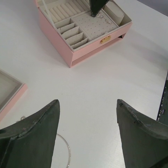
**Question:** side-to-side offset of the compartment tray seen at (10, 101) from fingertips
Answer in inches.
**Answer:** 7.3 left

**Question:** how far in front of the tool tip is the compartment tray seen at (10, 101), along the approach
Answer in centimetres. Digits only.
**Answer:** 11.3

